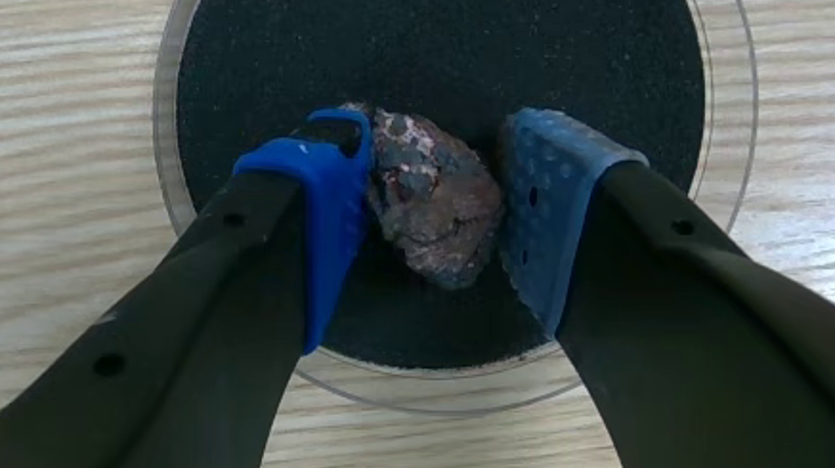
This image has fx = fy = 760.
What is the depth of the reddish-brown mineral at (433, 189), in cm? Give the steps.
Physical size ≈ 2.4 cm
Opposite edges: (372, 203), (491, 177)
Size in the image = √((491 − 372)² + (203 − 177)²) = 122 px
Distance from the camera = focal length × physical size / size in the image = 760 × 2.4 / 122 = 15.0 cm
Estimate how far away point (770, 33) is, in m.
0.134
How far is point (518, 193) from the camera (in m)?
0.141
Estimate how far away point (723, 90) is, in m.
0.134
